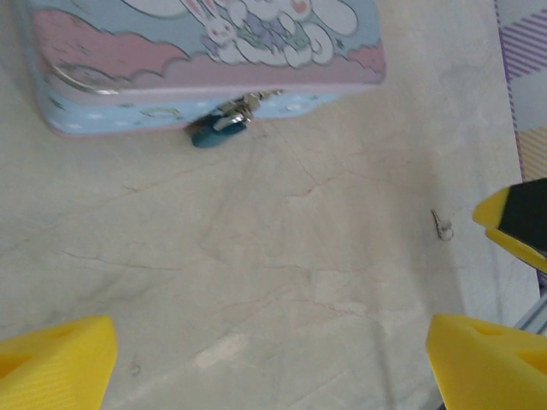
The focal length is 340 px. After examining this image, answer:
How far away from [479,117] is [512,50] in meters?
0.215

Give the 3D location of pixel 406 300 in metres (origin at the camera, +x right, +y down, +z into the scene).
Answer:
(0.130, 0.089, 0.314)

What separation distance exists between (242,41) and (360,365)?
0.828ft

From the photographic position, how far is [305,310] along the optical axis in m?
0.242

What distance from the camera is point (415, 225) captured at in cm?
33.4

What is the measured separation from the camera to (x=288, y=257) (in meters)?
0.237

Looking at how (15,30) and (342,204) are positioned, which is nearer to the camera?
(15,30)

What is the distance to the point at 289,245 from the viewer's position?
0.238 meters

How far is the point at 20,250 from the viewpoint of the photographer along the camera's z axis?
0.149 metres

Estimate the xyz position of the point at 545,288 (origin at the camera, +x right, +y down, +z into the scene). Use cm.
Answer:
(46.5, 13.8, 55.7)

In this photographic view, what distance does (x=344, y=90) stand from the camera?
18.4 centimetres

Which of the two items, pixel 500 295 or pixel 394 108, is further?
pixel 500 295

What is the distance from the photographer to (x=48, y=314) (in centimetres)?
15.3

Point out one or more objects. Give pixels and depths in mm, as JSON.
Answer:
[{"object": "desk", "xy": [282, 282], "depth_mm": 232}]

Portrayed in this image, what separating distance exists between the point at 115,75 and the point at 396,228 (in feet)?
0.898

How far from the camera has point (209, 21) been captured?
0.130 metres

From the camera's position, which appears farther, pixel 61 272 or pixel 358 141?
pixel 358 141

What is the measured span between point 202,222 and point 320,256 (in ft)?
0.324
